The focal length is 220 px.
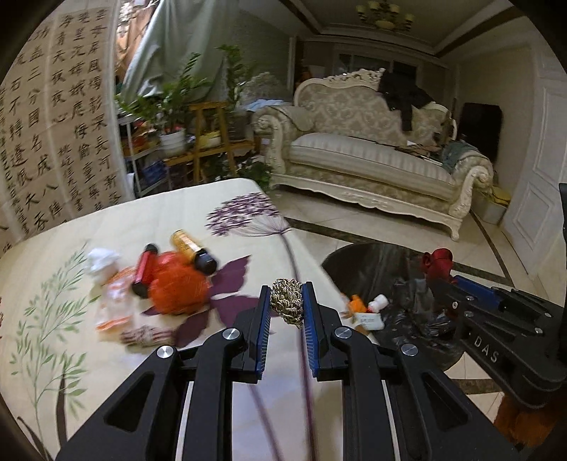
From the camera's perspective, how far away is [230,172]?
1.292 meters

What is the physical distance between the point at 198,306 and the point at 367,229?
138.2cm

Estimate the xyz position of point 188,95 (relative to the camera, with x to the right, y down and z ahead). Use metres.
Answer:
(-0.627, -0.914, 1.074)

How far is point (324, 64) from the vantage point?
13.181ft

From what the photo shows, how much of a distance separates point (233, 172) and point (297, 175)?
0.509m

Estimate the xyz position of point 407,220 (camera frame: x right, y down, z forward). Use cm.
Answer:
(95.6, -14.5, 152.6)

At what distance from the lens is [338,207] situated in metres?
1.601

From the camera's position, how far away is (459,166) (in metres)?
1.137

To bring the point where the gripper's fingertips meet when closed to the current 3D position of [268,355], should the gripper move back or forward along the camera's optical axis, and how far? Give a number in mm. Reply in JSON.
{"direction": "forward", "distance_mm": 21}

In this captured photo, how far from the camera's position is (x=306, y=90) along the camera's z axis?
1.802 meters

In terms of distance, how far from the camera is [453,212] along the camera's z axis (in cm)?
125.7

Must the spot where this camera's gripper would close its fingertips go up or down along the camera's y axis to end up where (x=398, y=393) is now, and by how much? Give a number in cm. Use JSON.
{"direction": "down", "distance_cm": 1.8}

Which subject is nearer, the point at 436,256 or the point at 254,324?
the point at 254,324

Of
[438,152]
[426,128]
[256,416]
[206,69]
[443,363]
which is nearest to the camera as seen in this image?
[256,416]

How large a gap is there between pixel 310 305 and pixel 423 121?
215.7 cm

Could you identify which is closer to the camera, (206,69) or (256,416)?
(256,416)

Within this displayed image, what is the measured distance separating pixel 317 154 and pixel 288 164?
0.825 ft

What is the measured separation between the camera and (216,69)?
3.902 feet

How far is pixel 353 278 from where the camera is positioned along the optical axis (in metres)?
0.393

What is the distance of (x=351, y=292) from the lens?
390 millimetres

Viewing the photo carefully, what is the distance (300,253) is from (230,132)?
118.3 cm

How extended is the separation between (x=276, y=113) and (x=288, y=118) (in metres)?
0.099

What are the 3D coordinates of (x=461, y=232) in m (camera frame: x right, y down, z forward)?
(1.524, -0.048, 1.443)

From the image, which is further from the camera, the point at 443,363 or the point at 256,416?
the point at 443,363

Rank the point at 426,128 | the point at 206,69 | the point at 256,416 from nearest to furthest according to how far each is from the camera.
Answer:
the point at 256,416, the point at 206,69, the point at 426,128

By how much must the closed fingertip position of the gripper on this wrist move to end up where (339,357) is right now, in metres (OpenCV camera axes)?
(0.020, 0.009, -0.061)

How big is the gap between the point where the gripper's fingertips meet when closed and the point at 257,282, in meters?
0.087
